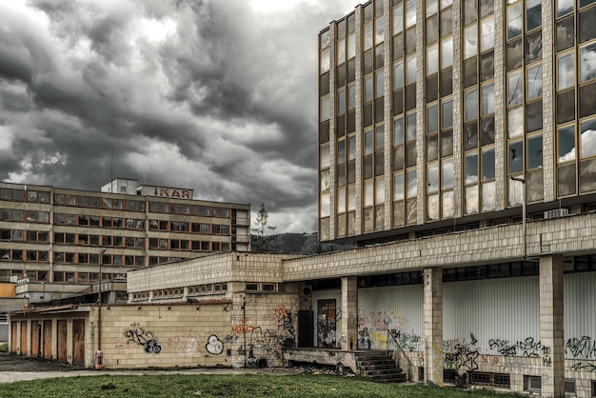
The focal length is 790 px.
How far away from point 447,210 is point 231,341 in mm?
16345

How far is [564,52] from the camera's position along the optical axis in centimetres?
3834

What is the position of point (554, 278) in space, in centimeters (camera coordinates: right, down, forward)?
(1063, 329, 3281)

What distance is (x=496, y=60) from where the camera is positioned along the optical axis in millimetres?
42219

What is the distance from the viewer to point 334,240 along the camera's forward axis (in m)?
56.2

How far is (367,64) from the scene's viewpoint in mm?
53312

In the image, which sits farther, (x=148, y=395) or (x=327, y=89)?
(x=327, y=89)

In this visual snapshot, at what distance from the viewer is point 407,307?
146 feet

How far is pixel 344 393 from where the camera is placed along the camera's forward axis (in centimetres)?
3319

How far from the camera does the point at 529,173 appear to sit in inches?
1578

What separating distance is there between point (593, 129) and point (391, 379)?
17.0m

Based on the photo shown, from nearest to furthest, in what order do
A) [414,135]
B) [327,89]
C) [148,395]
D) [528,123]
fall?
[148,395], [528,123], [414,135], [327,89]

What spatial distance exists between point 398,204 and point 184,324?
15421 mm

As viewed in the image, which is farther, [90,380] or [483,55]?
[483,55]

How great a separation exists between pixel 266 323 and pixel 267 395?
65.1 ft

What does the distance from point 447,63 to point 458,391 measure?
19.6 meters

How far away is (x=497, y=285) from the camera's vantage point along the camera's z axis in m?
38.2

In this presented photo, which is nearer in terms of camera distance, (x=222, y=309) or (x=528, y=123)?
(x=528, y=123)

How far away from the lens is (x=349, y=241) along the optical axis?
55.5 meters

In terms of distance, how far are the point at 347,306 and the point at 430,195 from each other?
8221mm

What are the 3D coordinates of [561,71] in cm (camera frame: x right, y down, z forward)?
(1277, -617, 3844)

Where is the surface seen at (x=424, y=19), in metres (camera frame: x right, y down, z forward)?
(7.70, -10.95, 48.34)

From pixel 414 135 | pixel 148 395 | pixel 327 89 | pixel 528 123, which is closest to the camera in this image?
pixel 148 395
